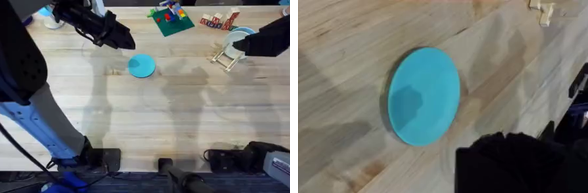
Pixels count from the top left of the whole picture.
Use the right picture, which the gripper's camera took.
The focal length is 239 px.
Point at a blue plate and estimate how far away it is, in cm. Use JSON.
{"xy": [423, 95], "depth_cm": 27.9}
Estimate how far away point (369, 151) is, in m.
0.244
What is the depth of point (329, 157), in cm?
21.2
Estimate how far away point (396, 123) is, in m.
0.253
